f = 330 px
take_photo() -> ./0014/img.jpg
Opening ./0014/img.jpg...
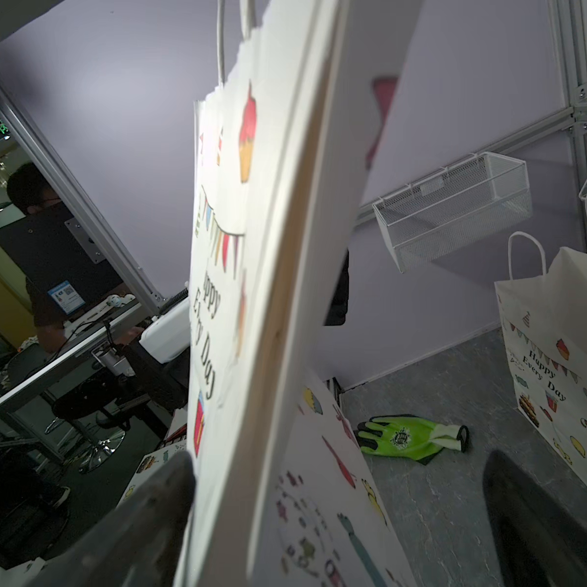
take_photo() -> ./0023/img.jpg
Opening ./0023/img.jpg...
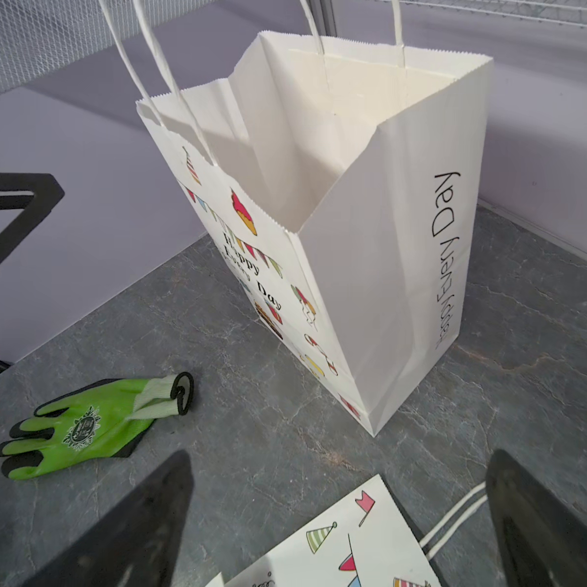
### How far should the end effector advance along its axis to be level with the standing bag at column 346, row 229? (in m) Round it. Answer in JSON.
{"result_m": 0.09}

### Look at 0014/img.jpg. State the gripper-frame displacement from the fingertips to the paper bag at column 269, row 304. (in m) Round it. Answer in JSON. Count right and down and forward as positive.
{"right_m": -0.01, "down_m": -0.06, "forward_m": -0.01}

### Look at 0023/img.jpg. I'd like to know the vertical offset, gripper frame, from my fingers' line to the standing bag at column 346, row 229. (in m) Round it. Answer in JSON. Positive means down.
{"down_m": -0.04}

